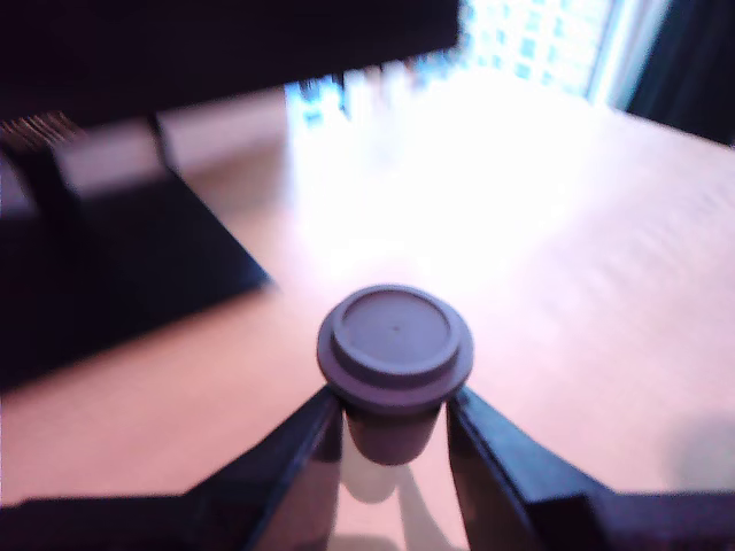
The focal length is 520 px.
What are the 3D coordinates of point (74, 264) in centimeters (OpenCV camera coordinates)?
(-18.8, -0.7, 33.8)

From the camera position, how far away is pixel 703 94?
102.5cm

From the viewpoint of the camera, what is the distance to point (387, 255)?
361 mm

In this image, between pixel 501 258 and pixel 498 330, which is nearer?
pixel 498 330

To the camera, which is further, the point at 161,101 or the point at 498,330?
the point at 498,330

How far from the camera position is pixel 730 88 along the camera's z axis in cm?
103.2

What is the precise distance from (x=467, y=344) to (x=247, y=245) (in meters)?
0.289

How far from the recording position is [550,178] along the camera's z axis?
1.477 ft

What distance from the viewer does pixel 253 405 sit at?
0.860ft

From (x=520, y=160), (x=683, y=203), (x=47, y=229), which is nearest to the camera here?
(x=47, y=229)

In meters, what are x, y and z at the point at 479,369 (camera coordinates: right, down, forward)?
(0.061, 0.051, 0.283)

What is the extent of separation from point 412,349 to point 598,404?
0.208 meters

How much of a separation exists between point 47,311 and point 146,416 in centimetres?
10.2

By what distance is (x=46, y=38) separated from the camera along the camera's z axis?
0.219 m

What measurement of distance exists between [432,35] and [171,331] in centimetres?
24.9

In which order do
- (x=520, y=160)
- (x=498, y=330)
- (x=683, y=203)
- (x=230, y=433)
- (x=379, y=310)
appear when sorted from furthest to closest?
(x=520, y=160) → (x=683, y=203) → (x=498, y=330) → (x=230, y=433) → (x=379, y=310)

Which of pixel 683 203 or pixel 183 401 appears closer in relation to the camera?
pixel 183 401

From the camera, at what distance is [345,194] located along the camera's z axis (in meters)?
0.425

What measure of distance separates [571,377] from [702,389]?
0.067 metres

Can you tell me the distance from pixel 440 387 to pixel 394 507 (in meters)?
0.151

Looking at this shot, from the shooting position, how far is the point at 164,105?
0.867 feet

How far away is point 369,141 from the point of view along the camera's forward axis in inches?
19.84

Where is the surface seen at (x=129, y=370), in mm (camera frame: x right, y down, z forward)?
(-126, 50, 279)
